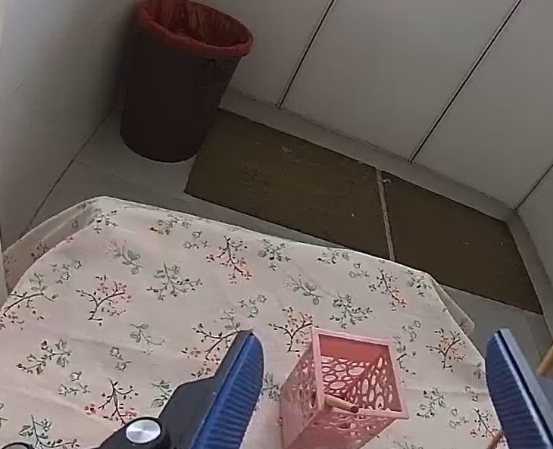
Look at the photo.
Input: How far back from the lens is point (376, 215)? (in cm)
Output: 118.3
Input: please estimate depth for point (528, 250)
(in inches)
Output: 50.3
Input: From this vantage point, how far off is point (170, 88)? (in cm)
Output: 89.5
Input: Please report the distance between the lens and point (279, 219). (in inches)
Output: 40.8
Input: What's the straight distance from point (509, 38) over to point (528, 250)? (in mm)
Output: 654
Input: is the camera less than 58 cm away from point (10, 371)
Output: yes
